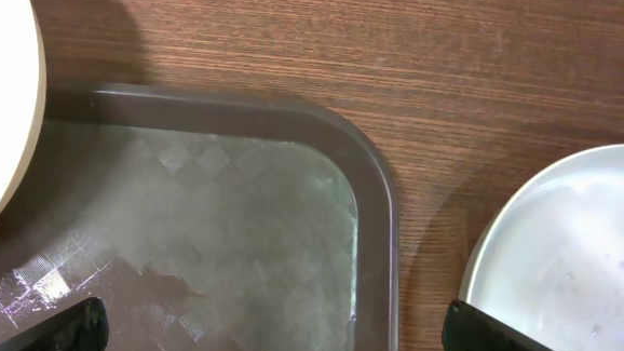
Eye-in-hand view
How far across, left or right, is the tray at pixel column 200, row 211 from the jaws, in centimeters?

Left 3.4 cm

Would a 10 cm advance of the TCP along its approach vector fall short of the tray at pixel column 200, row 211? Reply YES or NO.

NO

